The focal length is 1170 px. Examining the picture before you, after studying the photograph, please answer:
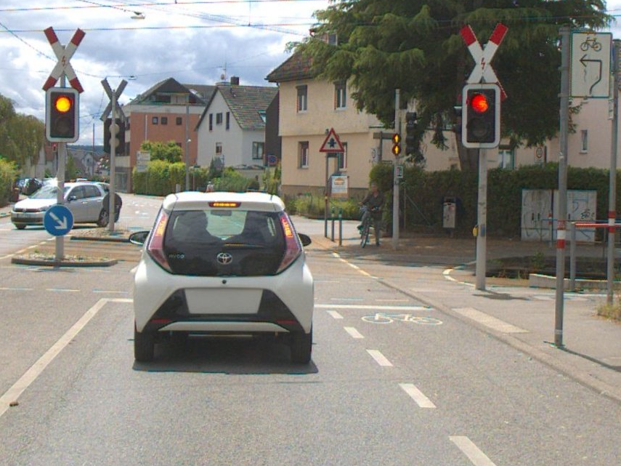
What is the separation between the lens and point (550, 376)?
10276mm

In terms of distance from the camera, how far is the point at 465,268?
26.8 m

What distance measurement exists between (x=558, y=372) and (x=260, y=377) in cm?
265

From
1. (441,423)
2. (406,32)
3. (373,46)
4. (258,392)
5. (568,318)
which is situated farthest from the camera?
(373,46)

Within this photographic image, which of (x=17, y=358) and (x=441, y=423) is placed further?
(x=17, y=358)

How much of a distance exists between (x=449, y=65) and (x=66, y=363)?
25.5 metres

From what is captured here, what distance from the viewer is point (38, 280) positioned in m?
18.7

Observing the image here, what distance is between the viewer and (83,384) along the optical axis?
356 inches

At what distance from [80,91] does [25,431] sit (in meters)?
16.1

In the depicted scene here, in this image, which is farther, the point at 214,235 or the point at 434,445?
the point at 214,235

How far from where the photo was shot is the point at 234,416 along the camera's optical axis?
796 centimetres

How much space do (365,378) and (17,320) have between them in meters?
5.23

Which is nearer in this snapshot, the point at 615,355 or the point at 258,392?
the point at 258,392

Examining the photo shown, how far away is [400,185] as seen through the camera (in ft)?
101

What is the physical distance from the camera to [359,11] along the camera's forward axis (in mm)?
33424

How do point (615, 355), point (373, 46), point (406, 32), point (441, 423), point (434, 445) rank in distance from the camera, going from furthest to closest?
point (373, 46) > point (406, 32) > point (615, 355) > point (441, 423) > point (434, 445)

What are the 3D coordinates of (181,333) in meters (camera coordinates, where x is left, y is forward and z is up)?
(1.15, 10.47, -0.86)

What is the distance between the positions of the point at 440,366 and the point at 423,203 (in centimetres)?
2920

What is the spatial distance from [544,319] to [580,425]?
21.3ft

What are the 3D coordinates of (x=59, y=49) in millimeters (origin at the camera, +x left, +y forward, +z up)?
(4874, 22432, 3384)

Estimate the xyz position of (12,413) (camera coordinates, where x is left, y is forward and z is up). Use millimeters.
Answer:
(2019, 7890, -1165)

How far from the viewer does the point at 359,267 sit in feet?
85.1

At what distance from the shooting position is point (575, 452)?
285 inches
